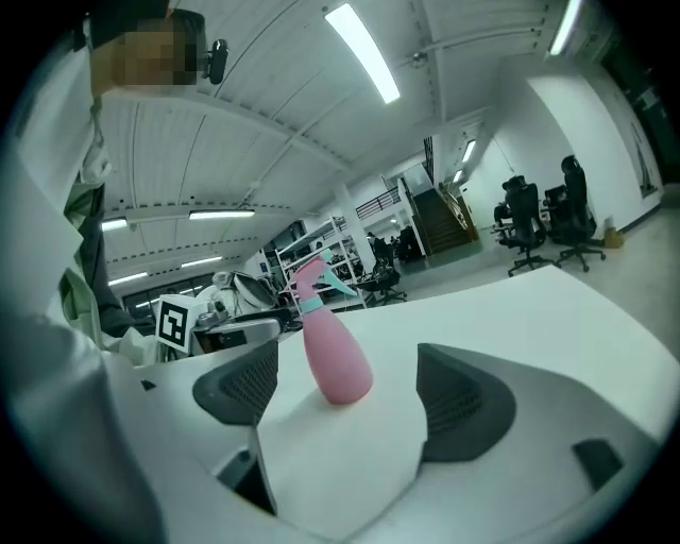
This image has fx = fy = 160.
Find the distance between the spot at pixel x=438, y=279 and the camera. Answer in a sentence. The depth of the spot at pixel x=438, y=279 is 265.8 centimeters.
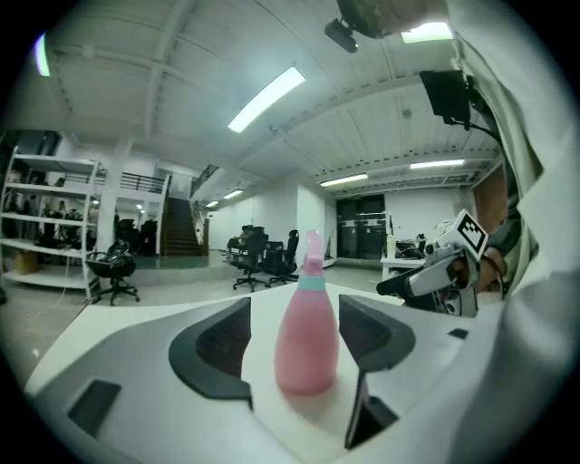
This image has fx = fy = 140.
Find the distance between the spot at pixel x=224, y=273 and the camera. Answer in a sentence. The depth of the spot at pixel x=224, y=273 is 276.2 centimeters.
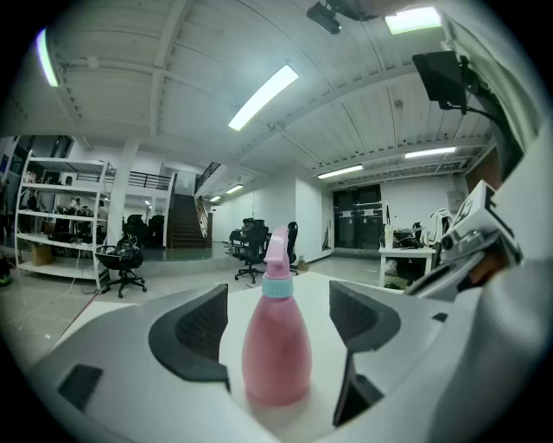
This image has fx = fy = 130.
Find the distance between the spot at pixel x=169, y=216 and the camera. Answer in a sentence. The depth of the spot at pixel x=169, y=216 is 346.5 centimeters.
